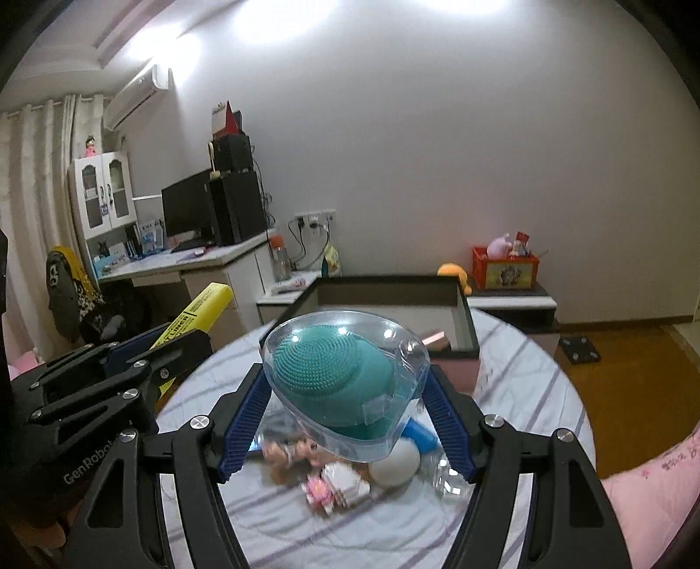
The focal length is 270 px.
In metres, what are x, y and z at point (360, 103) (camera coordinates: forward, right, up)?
(1.116, 0.079, 1.003)

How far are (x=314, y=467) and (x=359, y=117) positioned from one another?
4.718ft

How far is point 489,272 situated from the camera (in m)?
1.137

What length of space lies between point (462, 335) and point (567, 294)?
1.501 m

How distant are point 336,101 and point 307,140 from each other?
27.1cm

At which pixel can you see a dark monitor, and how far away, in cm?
(186, 209), 142.1 cm

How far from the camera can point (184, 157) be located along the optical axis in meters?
1.456

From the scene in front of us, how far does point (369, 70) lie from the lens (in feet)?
3.323

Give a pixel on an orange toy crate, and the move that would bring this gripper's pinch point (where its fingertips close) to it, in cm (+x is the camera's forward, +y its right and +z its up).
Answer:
[505,267], offset (97.6, 75.8, 19.0)

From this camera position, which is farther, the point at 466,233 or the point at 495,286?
the point at 466,233

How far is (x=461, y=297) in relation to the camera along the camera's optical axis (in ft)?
1.352

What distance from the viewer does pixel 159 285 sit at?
80.69 inches

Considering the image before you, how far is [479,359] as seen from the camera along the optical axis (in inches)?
10.57

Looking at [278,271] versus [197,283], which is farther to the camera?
[278,271]

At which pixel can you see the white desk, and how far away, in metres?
[175, 262], 1.197 metres

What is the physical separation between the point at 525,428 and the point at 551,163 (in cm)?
147.1

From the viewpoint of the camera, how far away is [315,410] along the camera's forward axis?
85 millimetres

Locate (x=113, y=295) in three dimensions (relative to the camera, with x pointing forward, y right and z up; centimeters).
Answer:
(136.5, -161.2, 3.5)

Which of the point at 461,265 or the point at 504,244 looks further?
the point at 461,265

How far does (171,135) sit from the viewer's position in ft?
4.578
